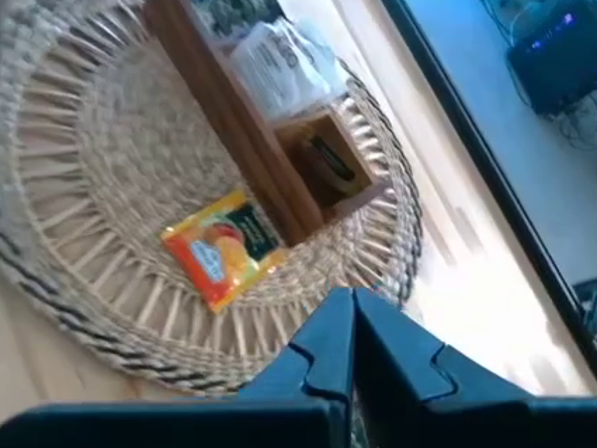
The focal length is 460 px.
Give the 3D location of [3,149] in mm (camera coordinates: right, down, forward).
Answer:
(-184, -47, 291)

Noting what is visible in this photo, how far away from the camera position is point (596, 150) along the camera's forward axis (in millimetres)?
2788

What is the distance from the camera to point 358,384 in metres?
0.090

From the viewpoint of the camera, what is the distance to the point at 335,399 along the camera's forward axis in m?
0.058

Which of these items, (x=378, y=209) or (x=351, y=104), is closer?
(x=378, y=209)

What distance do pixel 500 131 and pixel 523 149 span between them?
164 mm

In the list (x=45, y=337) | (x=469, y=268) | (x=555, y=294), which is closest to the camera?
(x=45, y=337)

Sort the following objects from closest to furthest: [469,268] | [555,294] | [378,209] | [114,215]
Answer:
[114,215], [378,209], [469,268], [555,294]

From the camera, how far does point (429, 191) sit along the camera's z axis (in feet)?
1.638

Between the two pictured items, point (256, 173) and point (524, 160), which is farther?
point (524, 160)

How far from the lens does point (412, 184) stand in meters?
0.480

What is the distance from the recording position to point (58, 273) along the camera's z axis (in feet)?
0.903

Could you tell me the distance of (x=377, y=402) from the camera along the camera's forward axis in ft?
0.262

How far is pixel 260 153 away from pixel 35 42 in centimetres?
17.8

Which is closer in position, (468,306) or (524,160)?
(468,306)

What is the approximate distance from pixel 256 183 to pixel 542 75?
103.43 inches

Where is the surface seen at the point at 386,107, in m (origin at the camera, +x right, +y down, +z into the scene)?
(0.103, -0.135, 0.526)

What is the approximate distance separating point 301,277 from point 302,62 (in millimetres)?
165

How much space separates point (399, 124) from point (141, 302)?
358 millimetres

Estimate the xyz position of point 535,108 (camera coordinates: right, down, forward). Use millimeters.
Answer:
(1356, -658, 2552)

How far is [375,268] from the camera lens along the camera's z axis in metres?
0.402

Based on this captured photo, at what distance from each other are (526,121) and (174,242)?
2.604 m

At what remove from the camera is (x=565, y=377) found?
48.6cm
